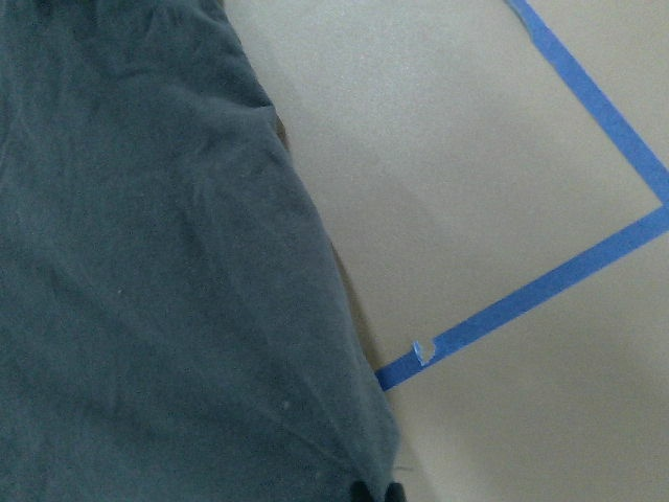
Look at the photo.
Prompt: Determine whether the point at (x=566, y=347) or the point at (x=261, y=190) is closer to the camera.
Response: the point at (x=566, y=347)

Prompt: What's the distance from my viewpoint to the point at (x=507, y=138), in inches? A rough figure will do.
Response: around 9 inches

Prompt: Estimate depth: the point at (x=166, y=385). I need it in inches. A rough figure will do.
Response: around 9 inches

